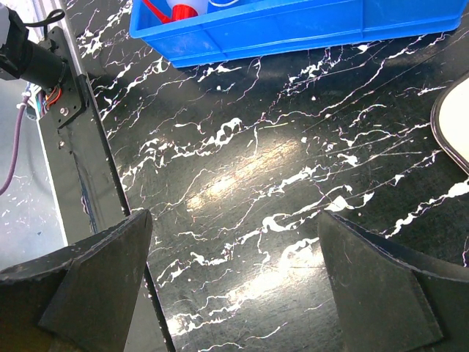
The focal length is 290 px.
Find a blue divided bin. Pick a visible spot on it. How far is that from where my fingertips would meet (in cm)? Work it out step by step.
Where the fingertips would meet: at (233, 216), depth ≈ 14.9 cm
Blue divided bin: at (254, 27), depth ≈ 30.4 cm
Ahead = object depth − fingertip depth = 30.4 − 14.9 = 15.5 cm
Right of the fingertips ≈ 2.0 cm
Down from the fingertips ≈ -18.1 cm
Total distance = √(ahead² + right² + down²) = √(15.5² + 2.0² + (-18.1)²) = 23.9 cm
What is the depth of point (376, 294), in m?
0.087
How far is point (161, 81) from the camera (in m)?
0.420
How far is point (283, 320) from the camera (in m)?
0.304
